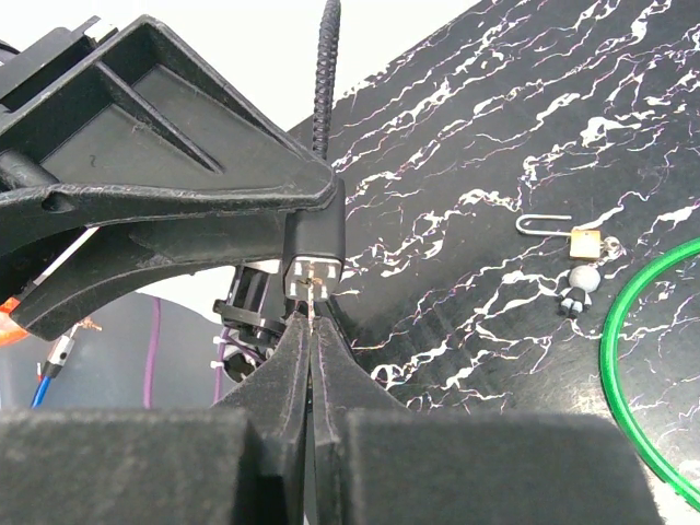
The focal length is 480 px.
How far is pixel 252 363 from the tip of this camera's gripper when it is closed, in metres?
0.420

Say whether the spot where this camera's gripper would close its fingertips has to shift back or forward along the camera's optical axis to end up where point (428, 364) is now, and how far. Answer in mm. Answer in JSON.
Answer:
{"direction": "forward", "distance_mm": 348}

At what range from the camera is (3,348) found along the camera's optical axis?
692 millimetres

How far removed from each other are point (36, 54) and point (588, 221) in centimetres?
49.8

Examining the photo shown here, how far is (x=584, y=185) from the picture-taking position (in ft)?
1.700

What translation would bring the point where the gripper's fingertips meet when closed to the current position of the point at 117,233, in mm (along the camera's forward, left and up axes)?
(28, 77, 32)

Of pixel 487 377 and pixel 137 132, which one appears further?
pixel 487 377

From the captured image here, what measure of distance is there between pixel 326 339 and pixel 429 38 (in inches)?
25.27

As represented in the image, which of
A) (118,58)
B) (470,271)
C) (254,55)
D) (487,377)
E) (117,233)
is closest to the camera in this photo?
(118,58)

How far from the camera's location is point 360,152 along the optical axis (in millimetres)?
626

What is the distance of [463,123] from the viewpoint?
59.4 centimetres

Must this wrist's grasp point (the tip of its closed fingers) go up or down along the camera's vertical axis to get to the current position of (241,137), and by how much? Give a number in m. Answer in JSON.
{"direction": "up", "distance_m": 0.060}

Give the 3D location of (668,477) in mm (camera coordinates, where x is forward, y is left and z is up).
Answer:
(397, -257, -174)

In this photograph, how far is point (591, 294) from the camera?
1.559 ft

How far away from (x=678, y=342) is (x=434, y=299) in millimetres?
219

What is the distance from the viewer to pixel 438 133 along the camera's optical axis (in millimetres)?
599

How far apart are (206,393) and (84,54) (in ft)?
1.564

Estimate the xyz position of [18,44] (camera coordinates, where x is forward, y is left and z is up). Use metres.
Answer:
(0.471, 0.348, 0.229)

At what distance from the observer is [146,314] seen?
63.5cm

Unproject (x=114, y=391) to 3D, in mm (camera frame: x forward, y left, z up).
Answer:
(603, 312, -170)

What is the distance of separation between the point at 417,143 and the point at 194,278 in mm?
330

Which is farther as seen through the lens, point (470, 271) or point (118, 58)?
point (470, 271)

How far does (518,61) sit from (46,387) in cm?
76.4

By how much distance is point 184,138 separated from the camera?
0.141 meters

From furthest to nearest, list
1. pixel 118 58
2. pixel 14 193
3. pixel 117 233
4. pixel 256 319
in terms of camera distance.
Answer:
pixel 256 319 > pixel 117 233 > pixel 118 58 > pixel 14 193

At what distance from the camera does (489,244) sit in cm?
52.5
